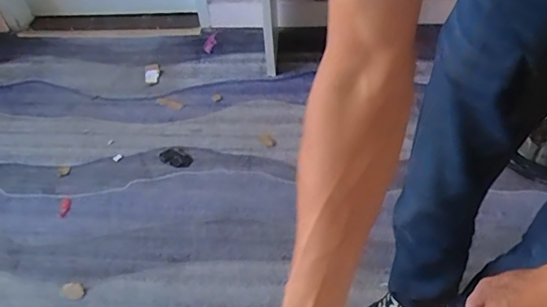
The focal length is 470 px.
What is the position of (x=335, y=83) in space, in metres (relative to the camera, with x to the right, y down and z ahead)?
(0.052, -0.059, 0.392)

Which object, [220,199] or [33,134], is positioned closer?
[220,199]

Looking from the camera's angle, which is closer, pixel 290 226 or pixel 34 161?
pixel 290 226

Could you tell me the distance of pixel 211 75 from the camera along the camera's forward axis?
6.021ft

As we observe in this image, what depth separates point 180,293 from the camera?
1.23 metres

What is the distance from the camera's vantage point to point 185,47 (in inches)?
75.58

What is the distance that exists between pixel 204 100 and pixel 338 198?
1.41 m

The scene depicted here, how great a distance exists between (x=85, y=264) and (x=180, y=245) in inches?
10.47

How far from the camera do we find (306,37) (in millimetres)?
1853

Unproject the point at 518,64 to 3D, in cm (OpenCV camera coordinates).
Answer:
(26.5, -9.7, 50.7)

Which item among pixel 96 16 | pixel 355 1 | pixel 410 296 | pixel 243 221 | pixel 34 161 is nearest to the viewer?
pixel 355 1

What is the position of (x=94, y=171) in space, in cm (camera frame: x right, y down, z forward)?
(-59.6, 6.1, 154.4)

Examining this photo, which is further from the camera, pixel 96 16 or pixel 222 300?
pixel 96 16

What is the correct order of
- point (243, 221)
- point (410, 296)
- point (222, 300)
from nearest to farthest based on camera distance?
1. point (410, 296)
2. point (222, 300)
3. point (243, 221)

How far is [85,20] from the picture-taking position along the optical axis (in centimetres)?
210.8

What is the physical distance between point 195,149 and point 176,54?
0.52m

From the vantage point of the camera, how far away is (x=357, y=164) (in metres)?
0.41

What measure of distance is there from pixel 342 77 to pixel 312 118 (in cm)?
4.9

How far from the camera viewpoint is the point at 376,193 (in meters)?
0.42

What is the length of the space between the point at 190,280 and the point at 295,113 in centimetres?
66.6

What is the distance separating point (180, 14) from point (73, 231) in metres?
1.09

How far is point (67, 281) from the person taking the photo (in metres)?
1.27

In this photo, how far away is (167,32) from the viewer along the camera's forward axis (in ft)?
6.52
